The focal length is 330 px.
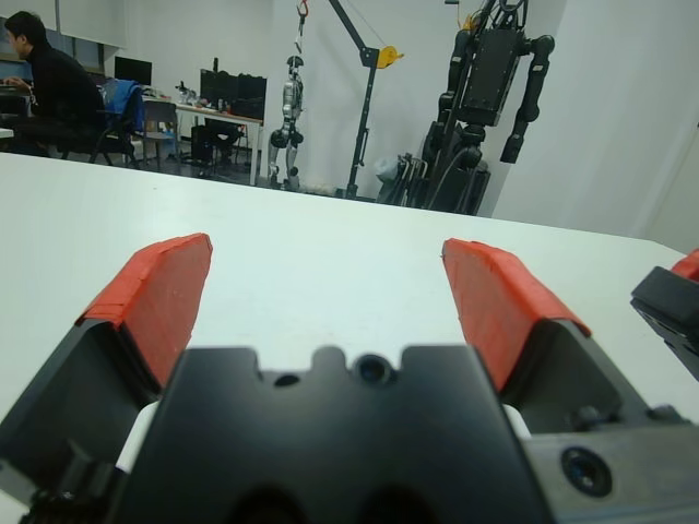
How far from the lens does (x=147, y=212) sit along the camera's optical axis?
16.51 inches

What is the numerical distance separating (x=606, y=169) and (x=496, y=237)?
2.354 meters

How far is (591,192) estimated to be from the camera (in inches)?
88.52

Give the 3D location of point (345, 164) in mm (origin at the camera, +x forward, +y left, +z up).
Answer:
(2949, -140, 1000)

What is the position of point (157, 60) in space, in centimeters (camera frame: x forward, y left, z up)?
(321.9, 170.4, 212.7)

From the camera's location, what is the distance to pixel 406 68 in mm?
2600

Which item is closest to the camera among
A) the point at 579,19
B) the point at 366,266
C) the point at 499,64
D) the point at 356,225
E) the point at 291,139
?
the point at 366,266

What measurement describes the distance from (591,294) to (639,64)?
2537mm

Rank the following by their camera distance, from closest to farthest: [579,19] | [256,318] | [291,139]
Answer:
[256,318] → [579,19] → [291,139]

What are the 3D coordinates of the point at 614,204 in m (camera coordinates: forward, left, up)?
(2.267, -1.987, 0.496)

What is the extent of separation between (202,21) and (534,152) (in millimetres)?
3122

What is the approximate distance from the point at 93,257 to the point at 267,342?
0.193 m

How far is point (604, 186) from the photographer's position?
2.222 meters

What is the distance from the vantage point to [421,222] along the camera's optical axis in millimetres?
579

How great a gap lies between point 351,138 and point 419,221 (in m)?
2.523

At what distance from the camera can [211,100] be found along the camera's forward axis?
10.371 feet

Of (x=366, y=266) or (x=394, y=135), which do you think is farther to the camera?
(x=394, y=135)

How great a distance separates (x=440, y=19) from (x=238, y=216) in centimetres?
287.5

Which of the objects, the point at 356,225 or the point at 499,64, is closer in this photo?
the point at 356,225

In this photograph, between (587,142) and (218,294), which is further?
(587,142)

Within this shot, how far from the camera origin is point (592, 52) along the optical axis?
191.1 cm

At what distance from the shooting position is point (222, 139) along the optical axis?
3264 mm

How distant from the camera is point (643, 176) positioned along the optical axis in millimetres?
2169
